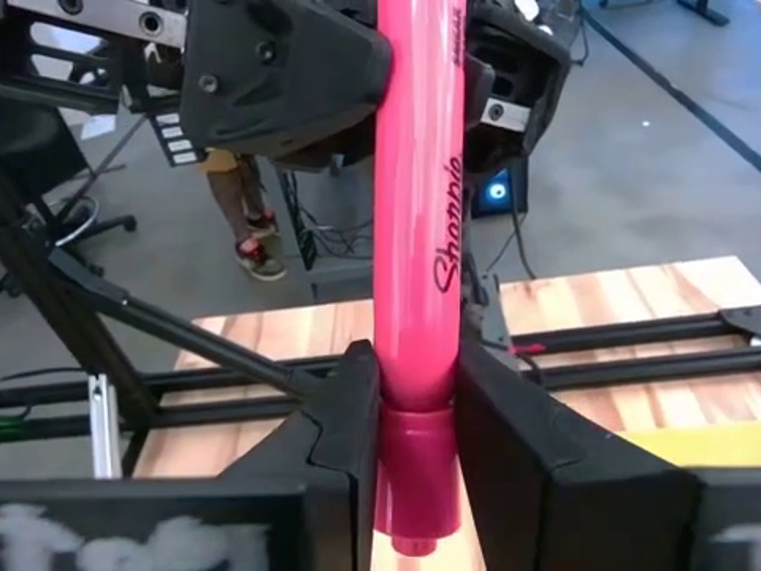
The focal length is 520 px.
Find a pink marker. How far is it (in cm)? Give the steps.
Position in the image: (417, 157)
Edges: (375, 277), (459, 278)
Apparent size = √((459 − 375)² + (278 − 277)²) = 84 px
True size ≈ 1.6 cm
Distance from the camera = focal length × true size ÷ apparent size = 520 × 1.6 ÷ 84 = 9.9 cm
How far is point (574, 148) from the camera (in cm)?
265.5
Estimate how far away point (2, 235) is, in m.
0.435
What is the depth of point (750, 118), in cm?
261.5
